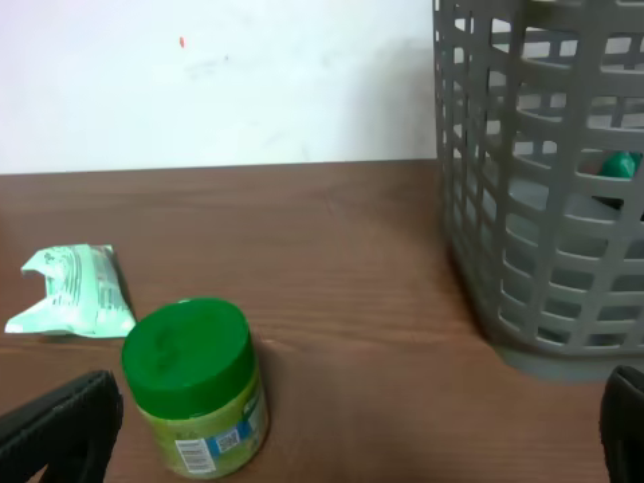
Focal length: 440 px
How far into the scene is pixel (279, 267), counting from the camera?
approximately 0.423 meters
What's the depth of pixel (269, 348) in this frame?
approximately 0.337 meters
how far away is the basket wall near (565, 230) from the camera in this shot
approximately 0.216 meters
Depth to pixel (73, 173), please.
approximately 0.648 meters
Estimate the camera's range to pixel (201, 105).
approximately 0.596 meters
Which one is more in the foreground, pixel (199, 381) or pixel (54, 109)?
pixel (199, 381)
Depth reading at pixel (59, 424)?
approximately 0.075 meters
